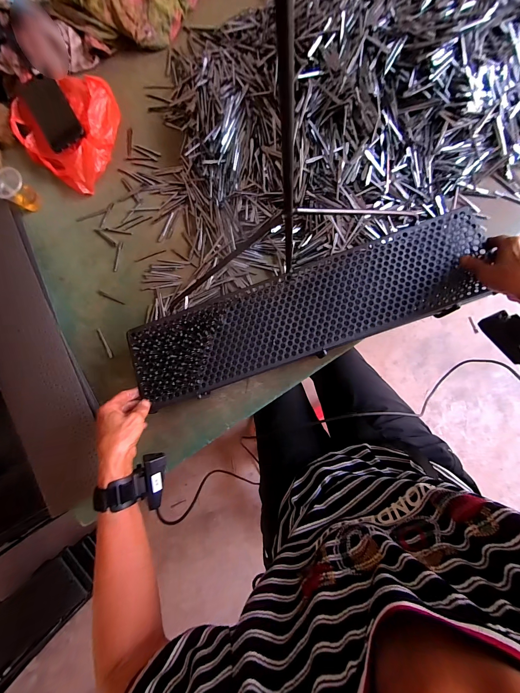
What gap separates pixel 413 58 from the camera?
16.97 inches

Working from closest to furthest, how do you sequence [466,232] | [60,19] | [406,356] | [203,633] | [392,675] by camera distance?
1. [392,675]
2. [203,633]
3. [466,232]
4. [60,19]
5. [406,356]

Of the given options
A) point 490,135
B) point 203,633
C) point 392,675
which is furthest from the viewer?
point 490,135

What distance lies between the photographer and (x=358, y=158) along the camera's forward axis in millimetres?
462

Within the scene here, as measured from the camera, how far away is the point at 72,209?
23.50 inches

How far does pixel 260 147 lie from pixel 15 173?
50.0cm

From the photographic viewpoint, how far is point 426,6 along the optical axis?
16.83 inches

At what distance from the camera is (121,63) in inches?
24.13

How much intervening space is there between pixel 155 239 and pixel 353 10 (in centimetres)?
50.6

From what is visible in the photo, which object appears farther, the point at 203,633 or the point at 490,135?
the point at 490,135

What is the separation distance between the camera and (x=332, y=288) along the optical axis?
441 mm

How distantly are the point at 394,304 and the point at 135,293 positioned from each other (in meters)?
0.482

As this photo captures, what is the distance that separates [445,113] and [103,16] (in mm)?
713

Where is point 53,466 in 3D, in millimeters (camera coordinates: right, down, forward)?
(-382, 222, 502)

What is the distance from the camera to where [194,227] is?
55.6 cm

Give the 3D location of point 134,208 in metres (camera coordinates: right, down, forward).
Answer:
(-0.268, -0.296, 0.580)

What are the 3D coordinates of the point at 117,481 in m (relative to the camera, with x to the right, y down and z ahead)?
(-0.182, 0.172, 0.346)

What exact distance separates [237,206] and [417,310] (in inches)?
14.69

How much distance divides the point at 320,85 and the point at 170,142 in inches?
12.66

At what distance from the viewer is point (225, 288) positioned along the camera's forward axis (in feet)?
1.741

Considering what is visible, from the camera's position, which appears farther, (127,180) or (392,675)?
(127,180)

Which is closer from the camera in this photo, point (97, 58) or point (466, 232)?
point (466, 232)

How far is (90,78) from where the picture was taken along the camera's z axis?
0.544 m
